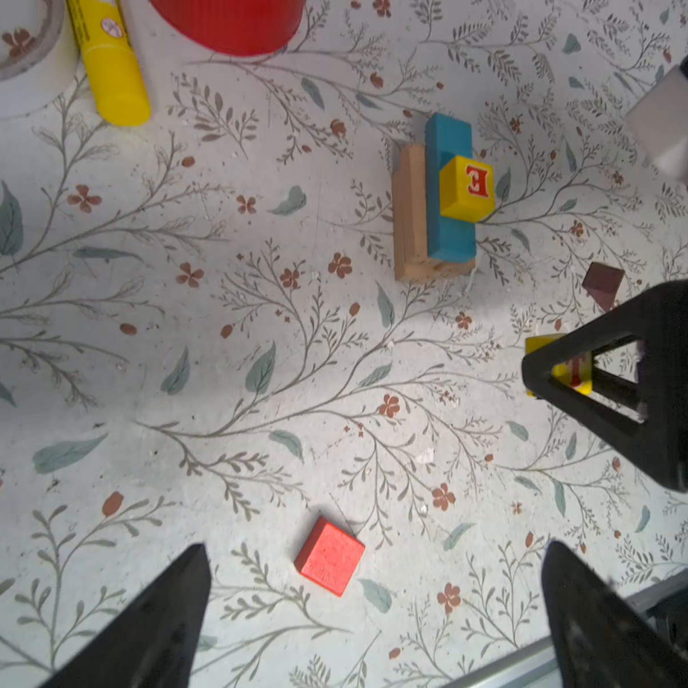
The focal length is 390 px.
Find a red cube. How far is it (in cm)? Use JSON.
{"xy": [327, 562], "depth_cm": 22.5}
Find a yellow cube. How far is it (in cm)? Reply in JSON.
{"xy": [464, 175], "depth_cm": 23.5}
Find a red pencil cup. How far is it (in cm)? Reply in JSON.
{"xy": [239, 27], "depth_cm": 23.1}
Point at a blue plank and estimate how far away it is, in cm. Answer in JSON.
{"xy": [445, 130], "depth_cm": 25.8}
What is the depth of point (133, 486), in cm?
20.4
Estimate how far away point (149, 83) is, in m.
0.227
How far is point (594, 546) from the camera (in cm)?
33.3
